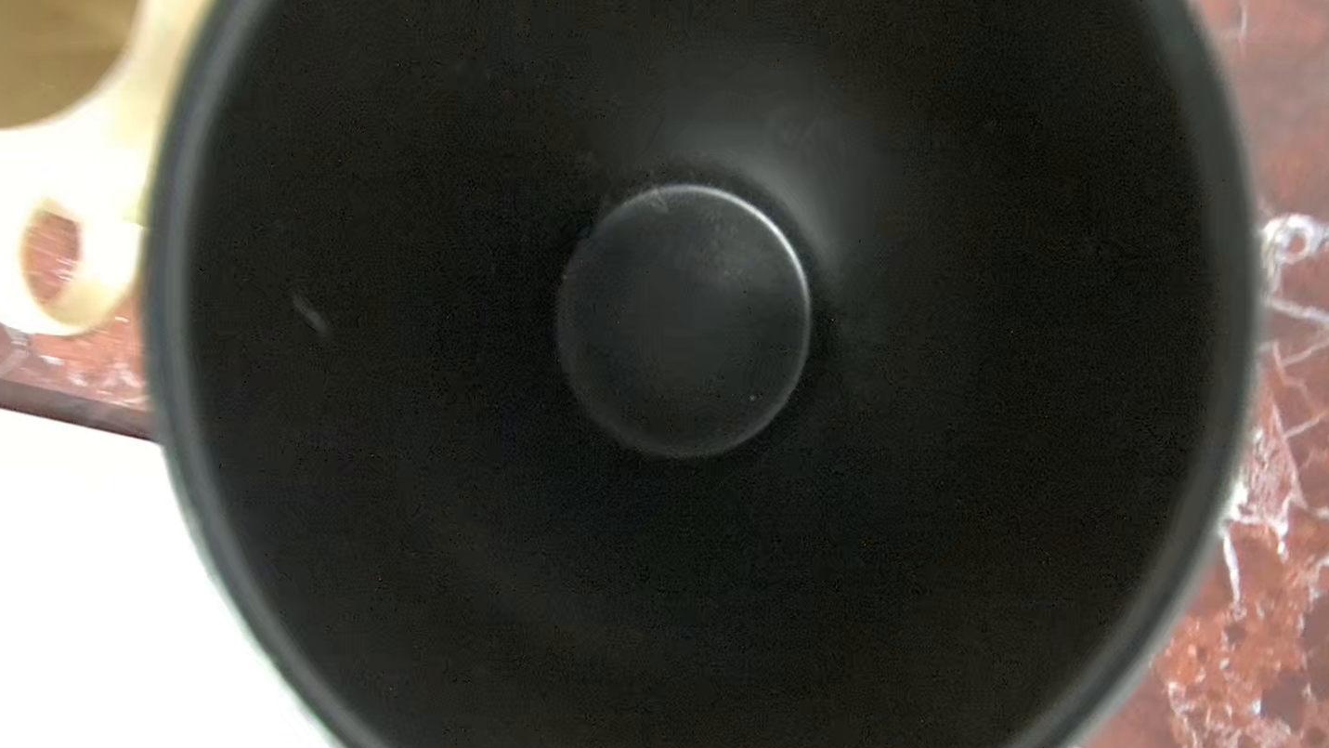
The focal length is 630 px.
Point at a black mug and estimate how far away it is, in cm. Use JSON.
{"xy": [704, 280], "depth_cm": 14.2}
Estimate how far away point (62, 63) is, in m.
0.236
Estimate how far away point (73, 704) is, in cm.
25.3
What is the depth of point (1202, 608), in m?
0.297
